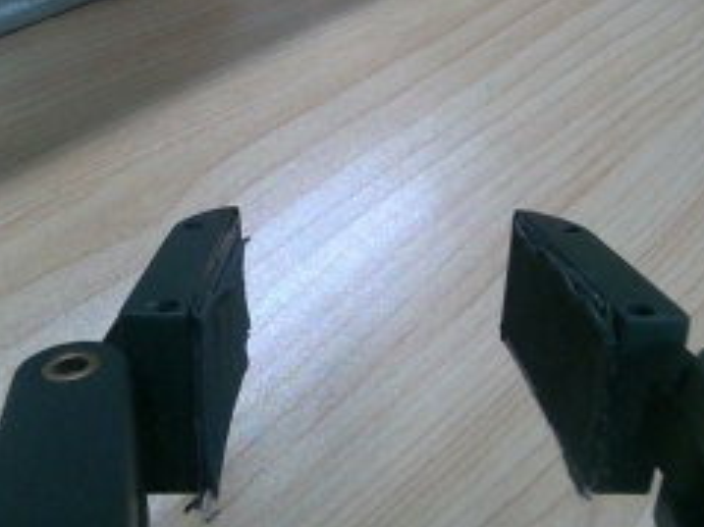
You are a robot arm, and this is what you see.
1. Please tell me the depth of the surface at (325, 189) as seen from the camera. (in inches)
7.3 in.
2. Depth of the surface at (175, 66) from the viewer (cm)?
19.4 cm.
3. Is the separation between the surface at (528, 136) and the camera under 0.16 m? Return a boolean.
False
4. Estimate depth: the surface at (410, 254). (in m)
0.181 m.
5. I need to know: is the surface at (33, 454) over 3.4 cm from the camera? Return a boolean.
True
